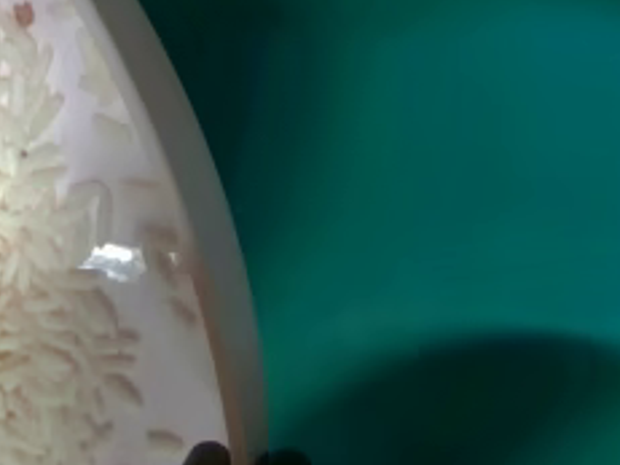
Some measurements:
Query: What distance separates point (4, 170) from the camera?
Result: Close to 11.1 centimeters.
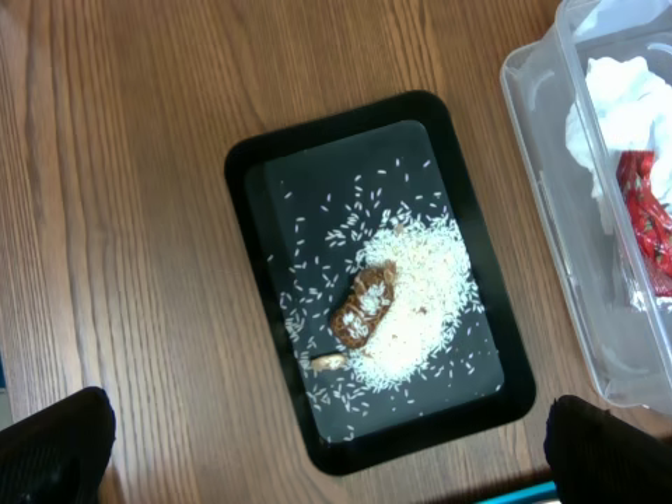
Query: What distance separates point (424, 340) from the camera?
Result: Close to 38.7 centimeters.
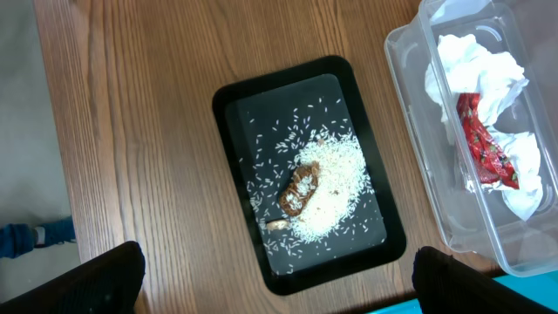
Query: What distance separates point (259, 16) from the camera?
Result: Close to 40.6 centimeters.
